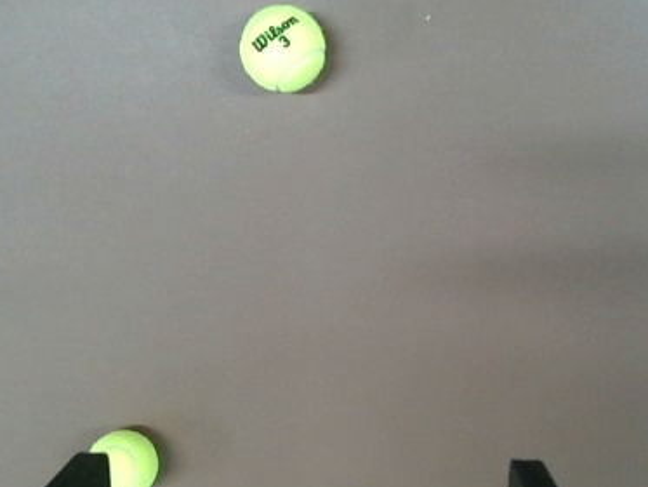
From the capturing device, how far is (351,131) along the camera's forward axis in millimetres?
595

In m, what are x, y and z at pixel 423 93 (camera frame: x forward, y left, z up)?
(0.582, -0.086, 0.131)

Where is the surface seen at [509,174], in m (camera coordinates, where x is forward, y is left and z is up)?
(0.592, -0.165, 0.061)

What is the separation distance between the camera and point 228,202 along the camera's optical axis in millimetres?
620

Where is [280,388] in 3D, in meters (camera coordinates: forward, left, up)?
(0.660, 0.042, -0.142)

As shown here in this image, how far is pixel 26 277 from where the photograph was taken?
25.78 inches

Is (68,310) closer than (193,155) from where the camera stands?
No

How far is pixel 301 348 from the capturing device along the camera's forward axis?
64.8cm

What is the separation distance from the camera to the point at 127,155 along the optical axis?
618 millimetres

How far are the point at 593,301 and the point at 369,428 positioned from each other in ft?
0.810

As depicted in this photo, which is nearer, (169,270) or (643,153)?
(643,153)

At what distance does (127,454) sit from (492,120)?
457 mm

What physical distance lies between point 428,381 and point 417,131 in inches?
9.40

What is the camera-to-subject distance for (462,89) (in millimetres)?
578

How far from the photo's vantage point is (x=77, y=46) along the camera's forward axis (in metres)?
0.598

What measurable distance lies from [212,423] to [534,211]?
1.223 ft

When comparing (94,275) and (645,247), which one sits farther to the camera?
(94,275)

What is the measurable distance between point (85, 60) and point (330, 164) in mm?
234

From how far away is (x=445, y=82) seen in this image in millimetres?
578

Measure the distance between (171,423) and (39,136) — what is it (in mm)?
302

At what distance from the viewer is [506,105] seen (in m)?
0.578
